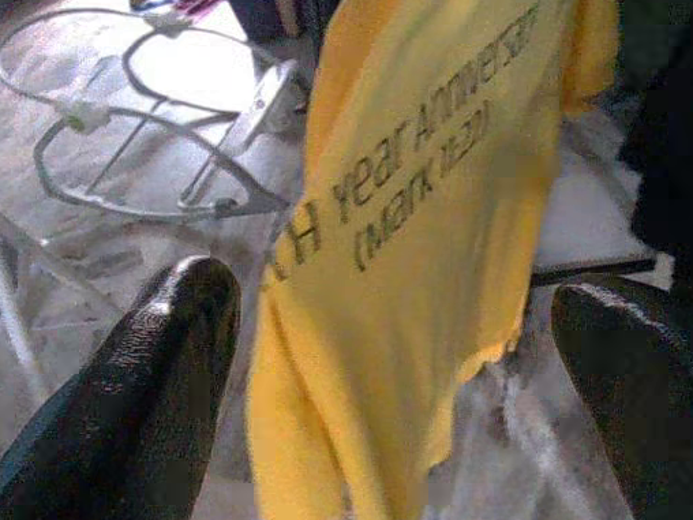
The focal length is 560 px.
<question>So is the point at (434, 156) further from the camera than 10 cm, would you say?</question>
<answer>Yep.</answer>
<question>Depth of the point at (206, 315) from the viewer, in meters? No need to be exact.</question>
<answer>0.08 m.</answer>
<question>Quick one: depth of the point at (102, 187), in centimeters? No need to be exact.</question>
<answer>132 cm.</answer>
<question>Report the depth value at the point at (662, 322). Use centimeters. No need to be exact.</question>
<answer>7 cm.</answer>
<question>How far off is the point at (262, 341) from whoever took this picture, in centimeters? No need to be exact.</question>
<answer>25 cm.</answer>
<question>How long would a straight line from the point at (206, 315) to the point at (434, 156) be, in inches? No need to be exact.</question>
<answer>10 in.</answer>
